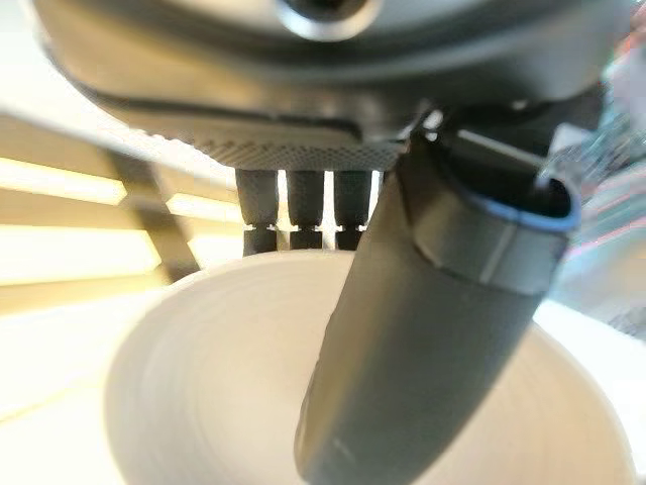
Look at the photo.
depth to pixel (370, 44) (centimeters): 4
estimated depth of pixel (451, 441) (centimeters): 8
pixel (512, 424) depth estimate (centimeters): 13
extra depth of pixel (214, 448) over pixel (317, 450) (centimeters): 6
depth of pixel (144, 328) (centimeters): 11
